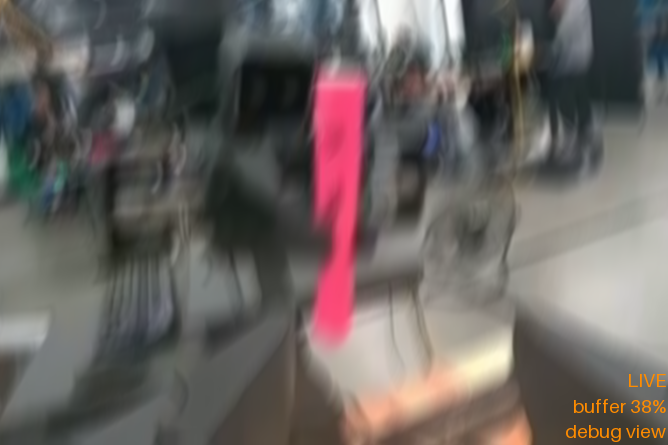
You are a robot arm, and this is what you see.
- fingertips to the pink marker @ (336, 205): 14.8 cm.
